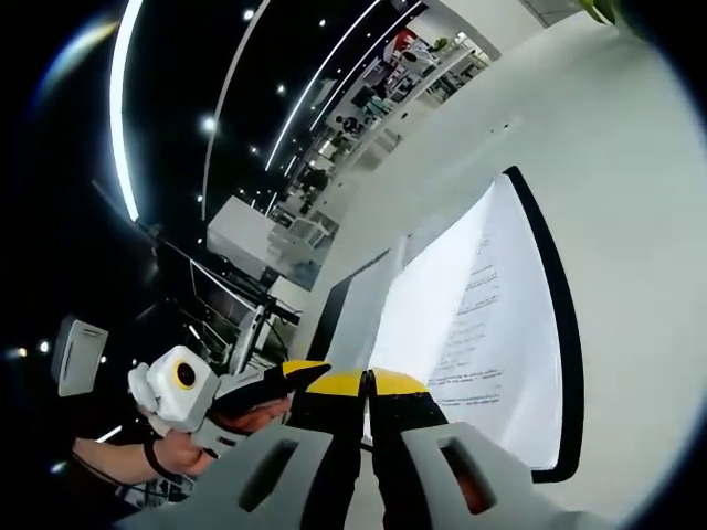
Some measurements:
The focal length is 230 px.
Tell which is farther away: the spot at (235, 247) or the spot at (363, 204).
The spot at (235, 247)
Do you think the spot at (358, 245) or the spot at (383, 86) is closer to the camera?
The spot at (358, 245)
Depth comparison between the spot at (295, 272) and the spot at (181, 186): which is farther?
The spot at (295, 272)
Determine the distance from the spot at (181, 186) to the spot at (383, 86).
~4.27 m
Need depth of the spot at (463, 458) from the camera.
~0.05 m
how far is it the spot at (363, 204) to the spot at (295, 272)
~3.73 m
